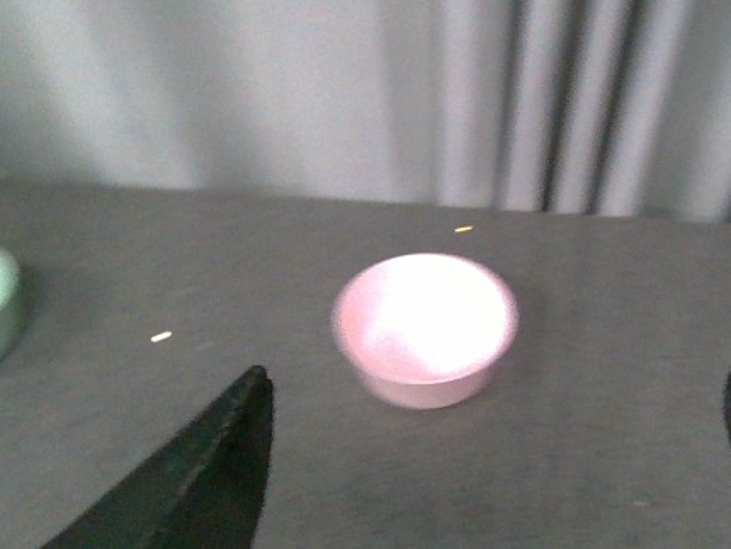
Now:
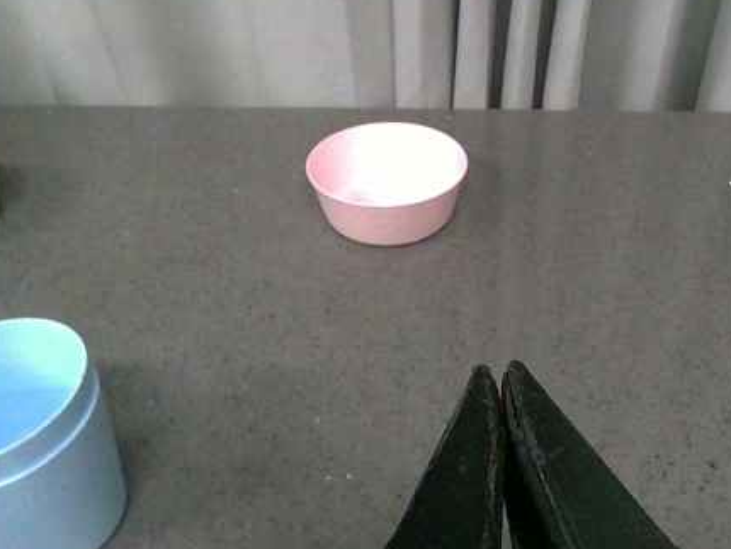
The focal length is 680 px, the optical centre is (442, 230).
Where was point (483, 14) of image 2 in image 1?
[538, 124]
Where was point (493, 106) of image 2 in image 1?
[545, 206]
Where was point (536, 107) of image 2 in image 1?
[592, 211]
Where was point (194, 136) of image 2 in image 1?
[226, 235]
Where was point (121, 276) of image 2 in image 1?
[139, 429]
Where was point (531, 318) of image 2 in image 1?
[571, 524]
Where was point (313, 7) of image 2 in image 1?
[355, 104]
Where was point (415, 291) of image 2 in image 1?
[447, 475]
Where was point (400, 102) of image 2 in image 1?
[444, 200]
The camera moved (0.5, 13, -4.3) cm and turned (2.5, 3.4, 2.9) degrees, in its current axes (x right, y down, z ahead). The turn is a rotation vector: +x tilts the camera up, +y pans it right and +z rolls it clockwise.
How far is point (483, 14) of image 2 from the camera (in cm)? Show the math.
In image 1: (538, 124)
Lens distortion: small
Corrected for the turn = (538, 124) rotated by (-2.5, -3.4, -2.9) degrees = (492, 151)
Parallax in y = 151 - 14 = 137 px
Pixels from centre = 151 - 230 = -79 px
Depth = (focal length * move down - pixels from centre * move ahead) / parallax = (680 * 13 - (-79) * (-4.3)) / 137 = (8840 - 339.7) / 137 = 8500.3 / 137 = 62.0 cm
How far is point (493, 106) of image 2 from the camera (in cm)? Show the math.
In image 1: (545, 206)
Lens distortion: small
Corrected for the turn = (545, 206) rotated by (-2.5, -3.4, -2.9) degrees = (503, 232)
Parallax in y = 232 - 106 = 126 px
Pixels from centre = 232 - 230 = 2 px
Depth = (focal length * move down - pixels from centre * move ahead) / parallax = (680 * 13 - 2 * (-4.3)) / 126 = (8840 - (-8.6)) / 126 = 8848.6 / 126 = 70.2 cm
